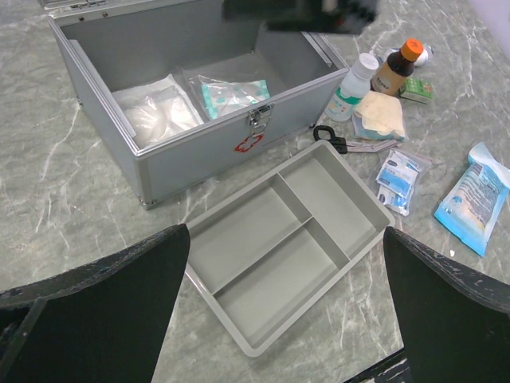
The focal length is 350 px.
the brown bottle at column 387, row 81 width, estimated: 4.2 cm.
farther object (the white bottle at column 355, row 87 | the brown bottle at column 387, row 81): The brown bottle.
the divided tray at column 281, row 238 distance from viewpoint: 40.8 cm.
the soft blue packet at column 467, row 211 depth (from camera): 50.8 cm.
